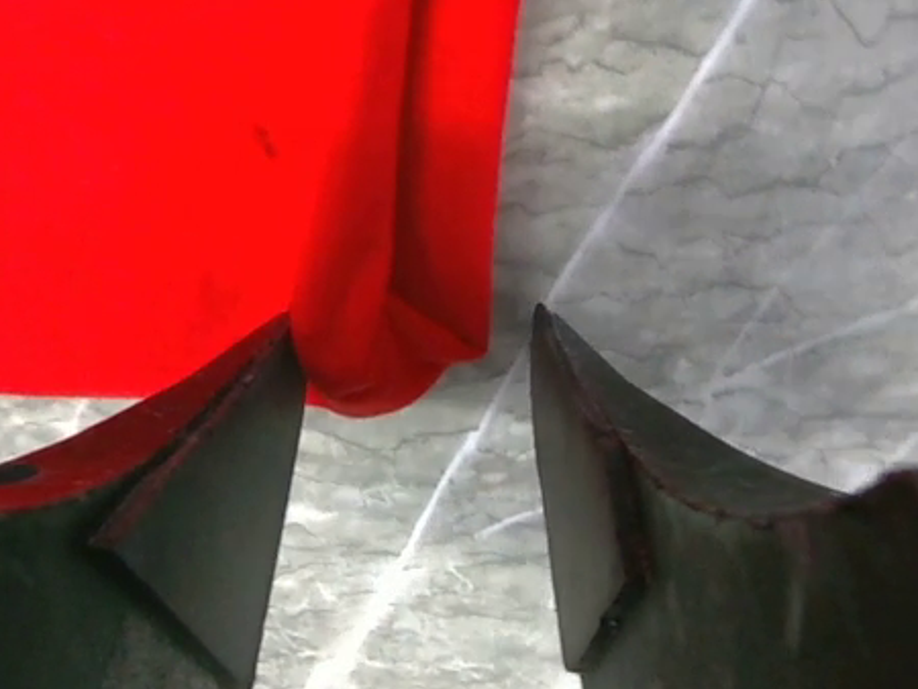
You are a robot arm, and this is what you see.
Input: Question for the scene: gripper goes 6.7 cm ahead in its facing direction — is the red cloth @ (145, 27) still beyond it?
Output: no
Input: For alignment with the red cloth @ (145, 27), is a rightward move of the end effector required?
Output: no
